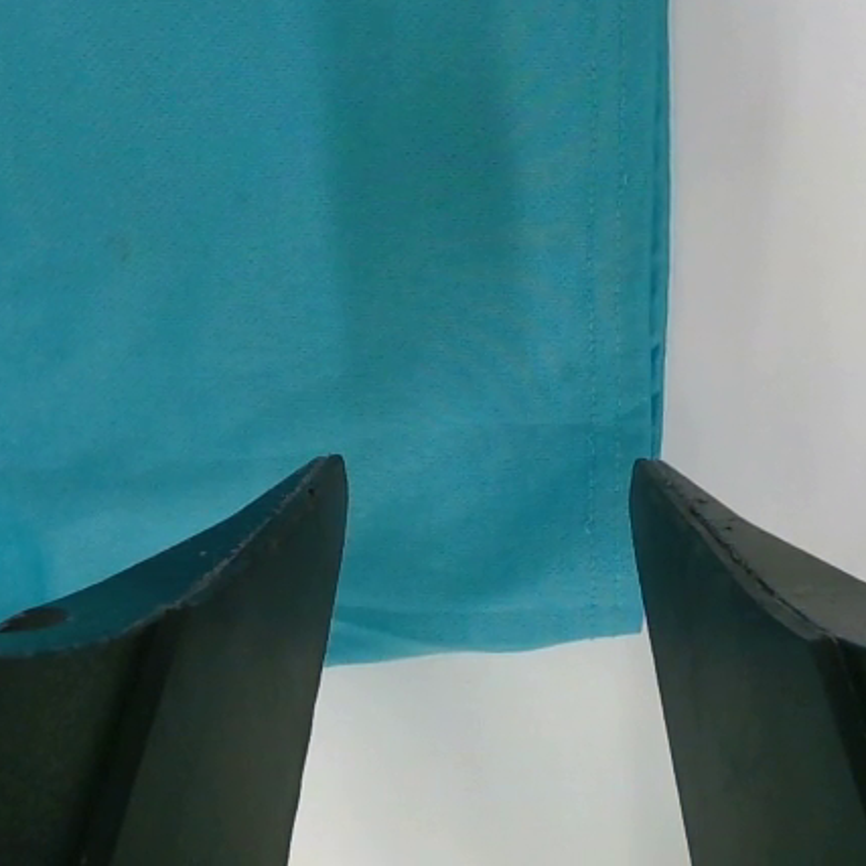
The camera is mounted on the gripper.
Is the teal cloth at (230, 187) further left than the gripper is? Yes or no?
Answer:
Yes
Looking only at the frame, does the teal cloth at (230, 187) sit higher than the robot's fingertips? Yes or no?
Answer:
Yes
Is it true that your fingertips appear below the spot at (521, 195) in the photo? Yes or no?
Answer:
Yes
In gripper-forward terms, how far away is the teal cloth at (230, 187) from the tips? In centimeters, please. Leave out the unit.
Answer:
9.7
